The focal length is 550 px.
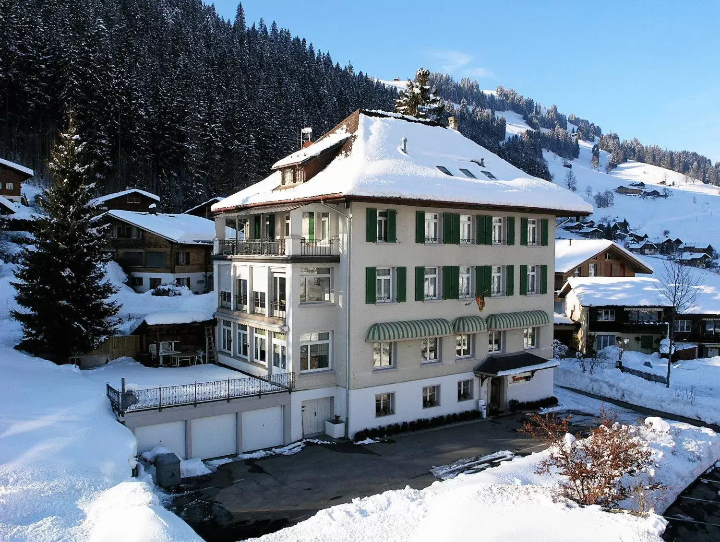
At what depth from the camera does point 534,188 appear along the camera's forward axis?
98.1ft

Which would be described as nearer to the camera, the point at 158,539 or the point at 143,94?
the point at 158,539

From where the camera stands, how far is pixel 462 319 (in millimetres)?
27484

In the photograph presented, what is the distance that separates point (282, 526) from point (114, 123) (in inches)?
2303

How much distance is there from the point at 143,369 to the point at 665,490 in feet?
76.6

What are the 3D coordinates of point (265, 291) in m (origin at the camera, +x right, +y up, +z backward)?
(-4.53, -1.00, -26.23)

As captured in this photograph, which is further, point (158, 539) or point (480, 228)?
point (480, 228)

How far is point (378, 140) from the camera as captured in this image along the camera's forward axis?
27.9m

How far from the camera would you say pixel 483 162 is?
31406 mm

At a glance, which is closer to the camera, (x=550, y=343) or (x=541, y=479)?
(x=541, y=479)

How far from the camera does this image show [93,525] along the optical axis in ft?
43.1

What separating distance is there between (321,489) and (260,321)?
9329 millimetres

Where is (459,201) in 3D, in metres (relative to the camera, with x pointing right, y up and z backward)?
(4.62, 3.24, -25.50)

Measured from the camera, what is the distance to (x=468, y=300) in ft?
92.6

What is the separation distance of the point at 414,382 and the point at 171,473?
11.8m

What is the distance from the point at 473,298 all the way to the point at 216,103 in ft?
190

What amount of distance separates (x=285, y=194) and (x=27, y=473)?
1552 centimetres

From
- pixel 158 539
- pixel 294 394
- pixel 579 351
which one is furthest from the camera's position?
pixel 579 351

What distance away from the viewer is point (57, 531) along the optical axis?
12.8 m

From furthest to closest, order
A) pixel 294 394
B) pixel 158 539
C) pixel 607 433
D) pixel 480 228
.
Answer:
pixel 480 228 → pixel 294 394 → pixel 607 433 → pixel 158 539

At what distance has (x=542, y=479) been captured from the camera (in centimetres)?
1864

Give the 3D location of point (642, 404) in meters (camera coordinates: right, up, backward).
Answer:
(16.18, -7.63, -31.47)

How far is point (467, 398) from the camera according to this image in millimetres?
28641
